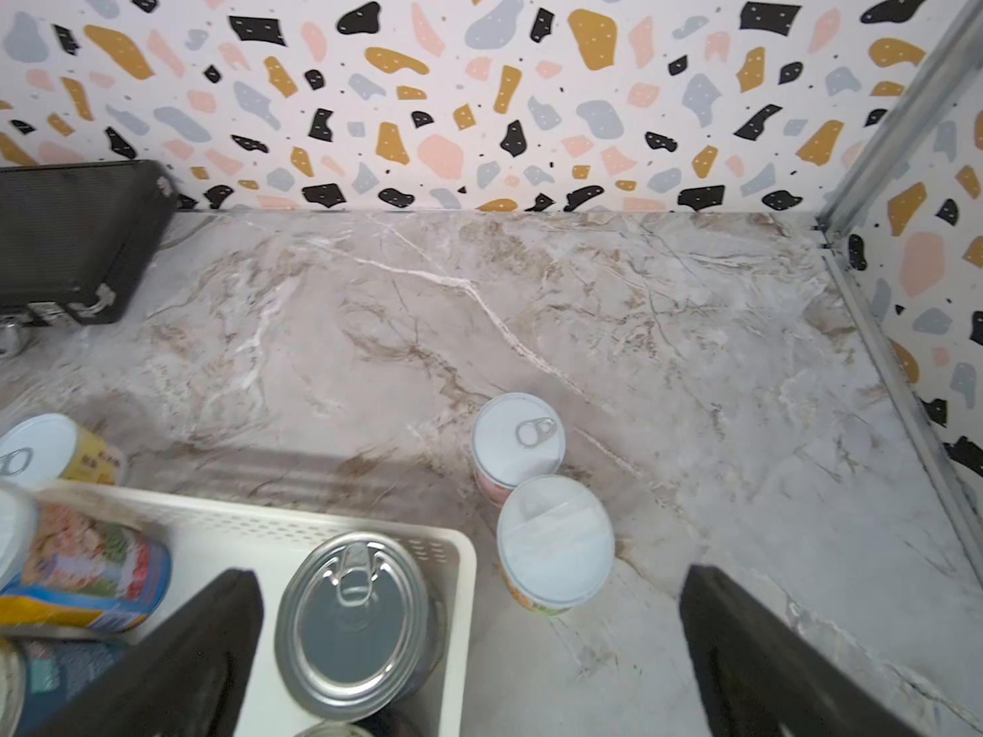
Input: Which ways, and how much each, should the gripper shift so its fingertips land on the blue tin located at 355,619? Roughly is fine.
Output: Left 0.07 m; down 0.16 m; forward 0.10 m
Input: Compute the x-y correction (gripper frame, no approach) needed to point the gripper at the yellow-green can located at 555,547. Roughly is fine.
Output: Right 0.05 m; down 0.16 m
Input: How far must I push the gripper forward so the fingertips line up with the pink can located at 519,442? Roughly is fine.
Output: 0.22 m
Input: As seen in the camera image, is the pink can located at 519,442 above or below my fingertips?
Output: Above
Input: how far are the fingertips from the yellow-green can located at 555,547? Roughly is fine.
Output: 0.21 m
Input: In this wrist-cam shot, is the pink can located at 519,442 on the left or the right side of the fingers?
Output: Right
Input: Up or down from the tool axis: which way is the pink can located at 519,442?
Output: Down
